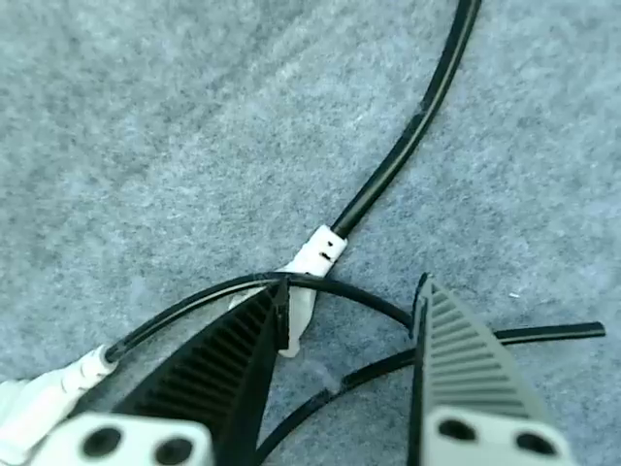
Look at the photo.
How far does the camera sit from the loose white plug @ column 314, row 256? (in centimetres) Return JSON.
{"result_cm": 12.3}

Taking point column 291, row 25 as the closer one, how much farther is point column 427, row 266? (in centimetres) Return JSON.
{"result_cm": 3.3}

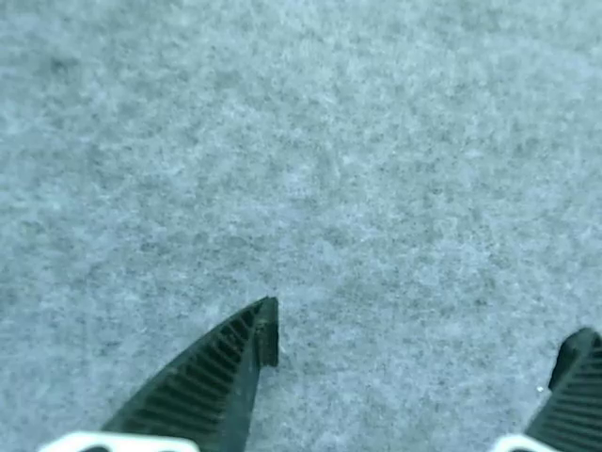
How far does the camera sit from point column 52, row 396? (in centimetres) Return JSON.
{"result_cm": 11.5}

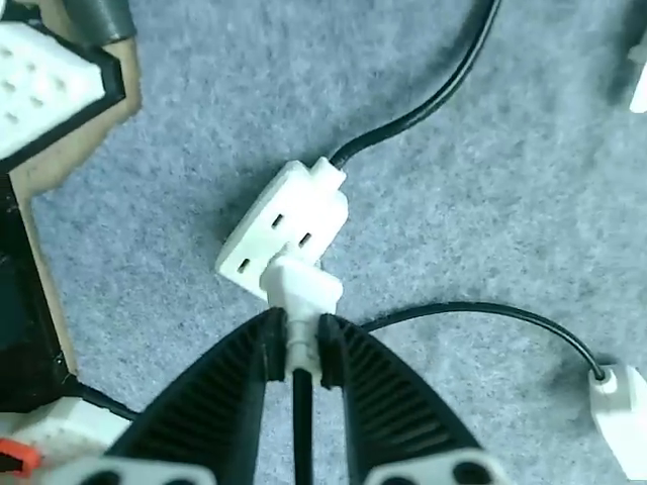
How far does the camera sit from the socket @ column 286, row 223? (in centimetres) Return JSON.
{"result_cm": 16.2}

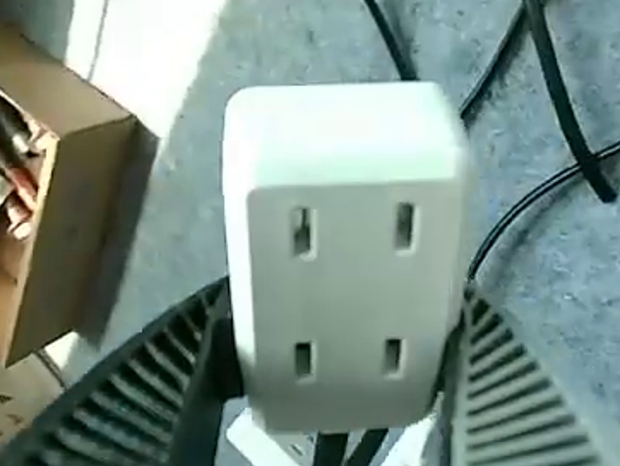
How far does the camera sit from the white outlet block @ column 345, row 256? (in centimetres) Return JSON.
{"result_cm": 10.4}

